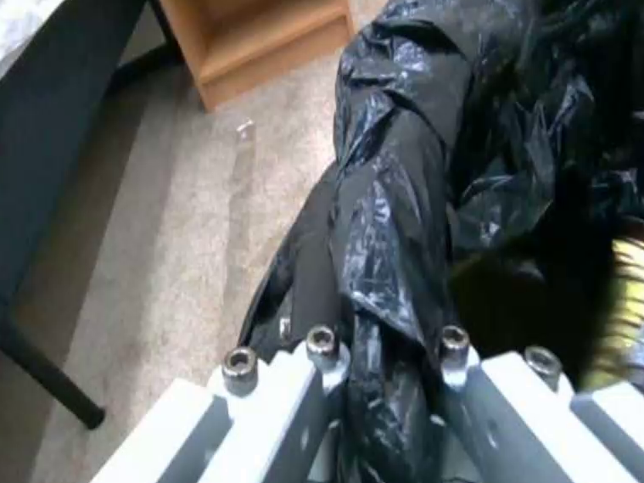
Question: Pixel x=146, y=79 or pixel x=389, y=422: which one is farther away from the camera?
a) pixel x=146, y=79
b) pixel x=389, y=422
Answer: a)

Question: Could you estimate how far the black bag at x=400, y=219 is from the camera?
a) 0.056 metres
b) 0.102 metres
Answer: b)

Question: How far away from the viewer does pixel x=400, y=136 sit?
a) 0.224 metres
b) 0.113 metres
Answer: b)

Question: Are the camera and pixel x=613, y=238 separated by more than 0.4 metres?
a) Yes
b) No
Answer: b)

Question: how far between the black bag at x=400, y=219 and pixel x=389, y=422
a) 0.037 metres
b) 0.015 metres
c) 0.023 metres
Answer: a)

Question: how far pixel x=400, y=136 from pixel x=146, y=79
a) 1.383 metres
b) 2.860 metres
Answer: a)

